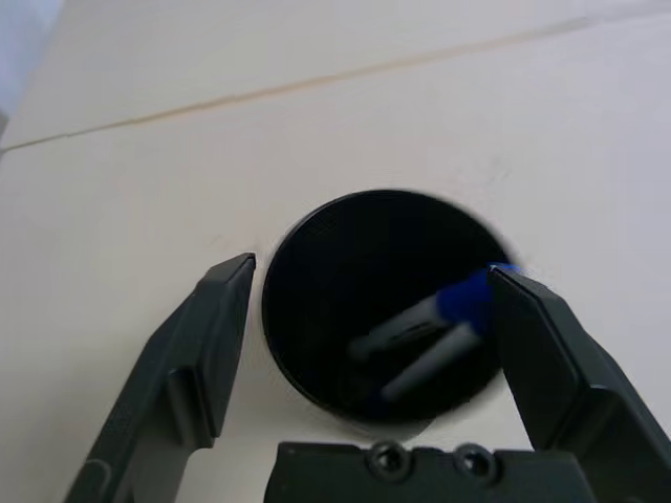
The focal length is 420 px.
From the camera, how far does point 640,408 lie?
7.1 cm

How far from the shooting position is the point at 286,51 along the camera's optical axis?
0.394 metres

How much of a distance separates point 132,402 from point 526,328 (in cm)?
8.5

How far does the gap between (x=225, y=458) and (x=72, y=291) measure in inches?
7.22

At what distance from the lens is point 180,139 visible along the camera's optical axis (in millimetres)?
370

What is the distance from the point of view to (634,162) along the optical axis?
263 millimetres

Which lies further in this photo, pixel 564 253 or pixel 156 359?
pixel 564 253

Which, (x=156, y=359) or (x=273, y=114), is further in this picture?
(x=273, y=114)

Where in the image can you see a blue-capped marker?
(436, 319)

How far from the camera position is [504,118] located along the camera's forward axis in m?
0.299

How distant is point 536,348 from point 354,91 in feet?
0.976

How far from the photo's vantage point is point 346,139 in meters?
0.322

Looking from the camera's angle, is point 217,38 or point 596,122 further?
point 217,38

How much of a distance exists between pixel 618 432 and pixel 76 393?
288mm

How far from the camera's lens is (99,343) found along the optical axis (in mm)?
277

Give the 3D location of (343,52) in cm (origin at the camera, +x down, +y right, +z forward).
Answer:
(-18.2, 0.7, 37.4)

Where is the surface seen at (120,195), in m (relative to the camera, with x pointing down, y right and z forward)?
(-0.050, -0.183, 0.352)

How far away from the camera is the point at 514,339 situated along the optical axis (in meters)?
0.105
